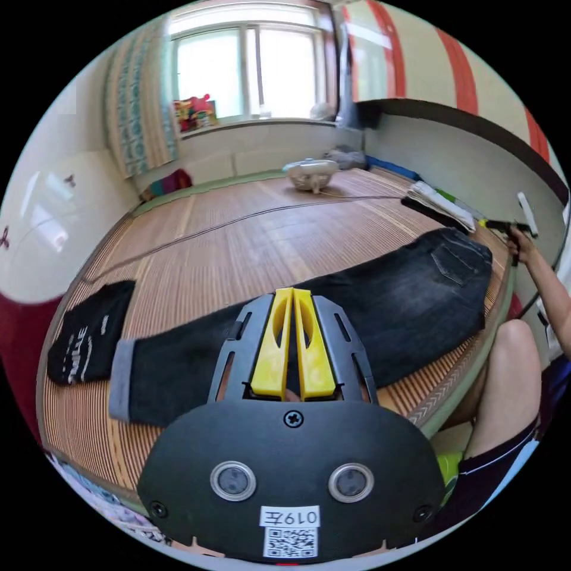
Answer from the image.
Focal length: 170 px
Not the pixel distance, the real one: how far is the point at <248, 145> from the point at <346, 301>? -> 2285 mm
how about the point at <407, 300>, is it farther than 320 mm from the camera -> yes
Depth estimate for the point at <333, 205>, please. -> 894 mm
